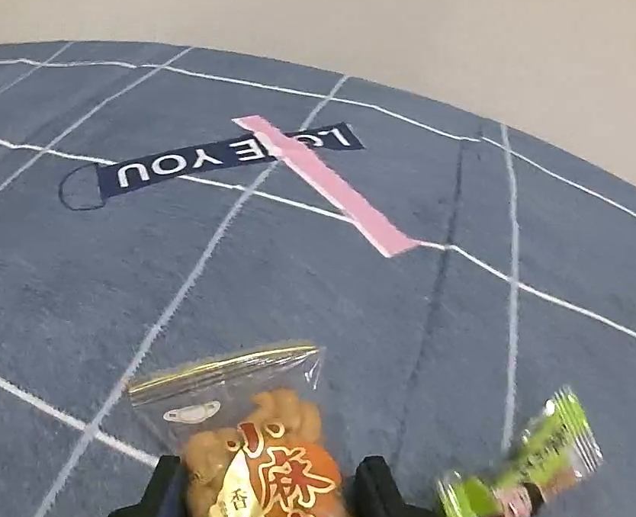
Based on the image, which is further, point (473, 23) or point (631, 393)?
point (473, 23)

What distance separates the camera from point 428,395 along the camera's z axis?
5.82 inches

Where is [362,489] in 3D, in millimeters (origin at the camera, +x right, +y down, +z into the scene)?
(11, 51, 97)

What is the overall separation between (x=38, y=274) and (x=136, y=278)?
4.2cm

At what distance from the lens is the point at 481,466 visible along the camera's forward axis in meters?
0.13

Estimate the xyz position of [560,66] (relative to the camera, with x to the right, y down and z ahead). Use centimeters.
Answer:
(16.9, -14.1, 28.0)

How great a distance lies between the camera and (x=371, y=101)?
0.30 m

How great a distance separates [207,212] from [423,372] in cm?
11.1

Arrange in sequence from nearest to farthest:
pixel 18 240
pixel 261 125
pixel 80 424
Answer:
pixel 80 424
pixel 18 240
pixel 261 125

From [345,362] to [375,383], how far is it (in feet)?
0.04

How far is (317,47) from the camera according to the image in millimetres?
331

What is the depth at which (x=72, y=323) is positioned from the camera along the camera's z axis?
0.487 ft

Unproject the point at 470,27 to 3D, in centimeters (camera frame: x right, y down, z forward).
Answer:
(10.7, -16.4, 28.8)

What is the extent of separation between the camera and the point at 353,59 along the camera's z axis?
329mm

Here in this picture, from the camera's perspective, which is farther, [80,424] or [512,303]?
[512,303]

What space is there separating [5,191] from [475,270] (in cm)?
22.7

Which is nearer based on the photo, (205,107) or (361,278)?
(361,278)

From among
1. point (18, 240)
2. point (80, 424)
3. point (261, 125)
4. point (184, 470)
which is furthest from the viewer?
point (261, 125)

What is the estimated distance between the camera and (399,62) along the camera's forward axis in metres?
0.32

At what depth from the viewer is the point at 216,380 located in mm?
134

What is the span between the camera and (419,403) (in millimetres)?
145

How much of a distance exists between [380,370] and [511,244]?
105 mm

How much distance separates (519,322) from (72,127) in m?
0.26
